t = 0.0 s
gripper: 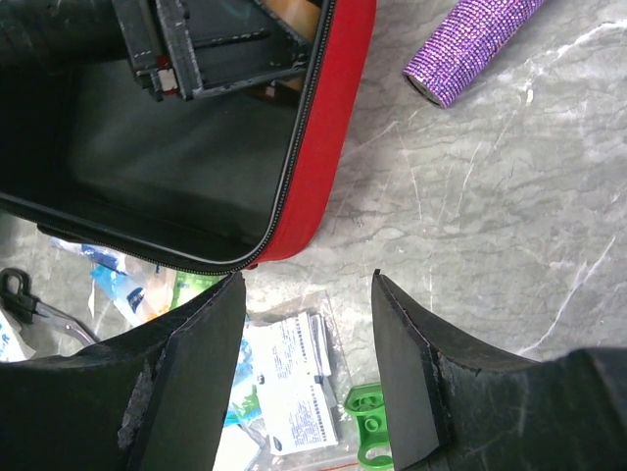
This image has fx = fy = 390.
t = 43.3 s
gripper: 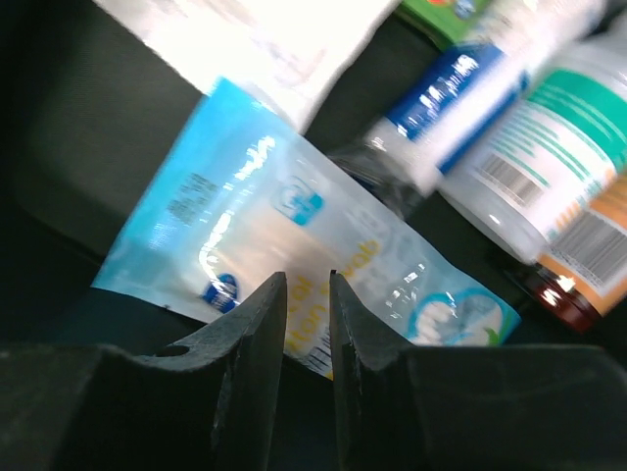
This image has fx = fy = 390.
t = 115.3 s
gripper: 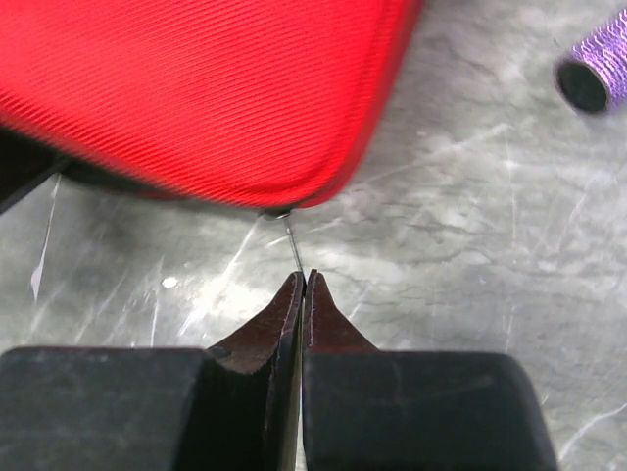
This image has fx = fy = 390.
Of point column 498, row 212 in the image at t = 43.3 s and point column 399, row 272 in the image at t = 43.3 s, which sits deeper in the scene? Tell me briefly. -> Point column 399, row 272 in the image at t = 43.3 s.
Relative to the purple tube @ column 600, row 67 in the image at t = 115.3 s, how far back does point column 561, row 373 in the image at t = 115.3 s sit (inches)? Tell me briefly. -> Estimated 1.5 inches.
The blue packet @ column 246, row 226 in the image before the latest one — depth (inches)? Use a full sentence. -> The camera is 5.7 inches from the blue packet @ column 246, row 226 in the image before the latest one.
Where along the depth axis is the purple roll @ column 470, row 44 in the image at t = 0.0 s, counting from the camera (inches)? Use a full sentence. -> The camera is 8.6 inches from the purple roll @ column 470, row 44 in the image at t = 0.0 s.
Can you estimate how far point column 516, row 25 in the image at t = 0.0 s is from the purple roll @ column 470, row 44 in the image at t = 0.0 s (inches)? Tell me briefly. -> approx 1.1 inches
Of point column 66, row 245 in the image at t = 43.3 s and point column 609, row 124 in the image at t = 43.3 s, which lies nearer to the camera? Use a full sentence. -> Point column 609, row 124 in the image at t = 43.3 s is closer.
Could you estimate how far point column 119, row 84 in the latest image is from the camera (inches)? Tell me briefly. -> About 4.5 inches.
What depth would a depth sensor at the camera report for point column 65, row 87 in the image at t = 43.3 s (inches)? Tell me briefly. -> I'd say 5.3 inches.
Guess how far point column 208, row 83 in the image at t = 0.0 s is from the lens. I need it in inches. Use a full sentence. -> Point column 208, row 83 in the image at t = 0.0 s sits about 7.8 inches away.
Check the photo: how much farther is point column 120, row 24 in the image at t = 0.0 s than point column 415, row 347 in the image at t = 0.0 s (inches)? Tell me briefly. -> 3.6 inches more distance.
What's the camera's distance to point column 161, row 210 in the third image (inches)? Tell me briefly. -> Maybe 9.1 inches.
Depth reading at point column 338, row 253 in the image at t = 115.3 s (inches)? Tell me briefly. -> Roughly 8.8 inches.
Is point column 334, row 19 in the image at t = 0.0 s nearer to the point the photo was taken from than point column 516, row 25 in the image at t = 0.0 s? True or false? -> True
